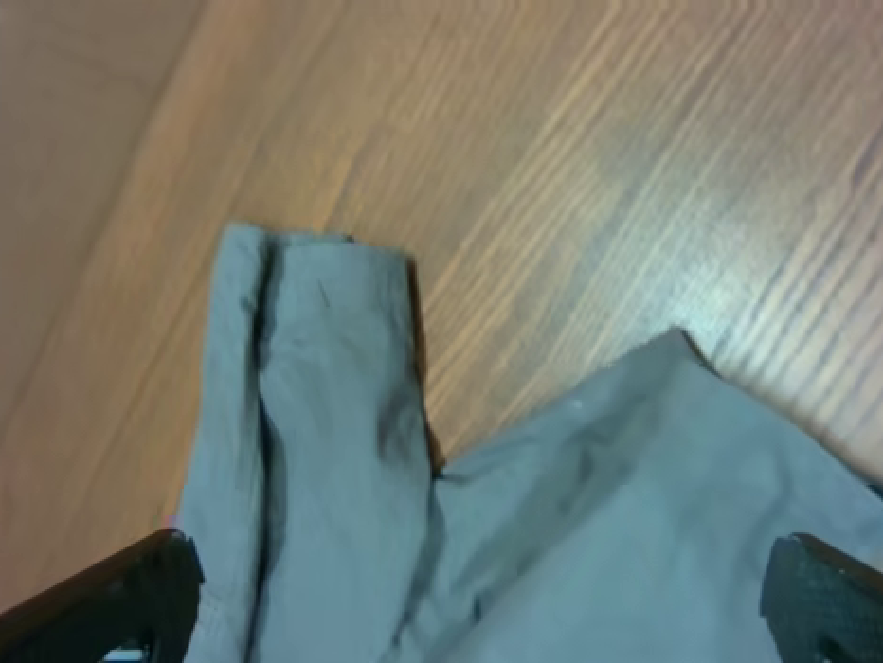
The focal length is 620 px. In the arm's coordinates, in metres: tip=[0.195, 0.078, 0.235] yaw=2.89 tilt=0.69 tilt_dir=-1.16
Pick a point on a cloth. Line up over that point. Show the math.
Cloth: at (556, 561)
Going straight down, the gripper lands at: (704, 450)
Gap right in the image ≈ -0.081 m
Gap up in the image ≈ -0.065 m
Image right, in the arm's axes = (cos(yaw), sin(yaw)) = (cos(2.89), sin(2.89)) = (-0.969, 0.249)
Image up, in the arm's axes = (-sin(yaw), cos(yaw)) = (-0.249, -0.969)
Move = gap right × image right + gap up × image up = -0.081 × (-0.969, 0.249) + (-0.065) × (-0.249, -0.969) = (0.095, 0.043) m
Goal = tip + move = (0.195, 0.078) + (0.095, 0.043) = (0.290, 0.121) m
Distance to move = √(0.095² + 0.043²) = 0.104 m
Lined up already (within 0.02 m)? 0.104 ≥ 0.02, so no
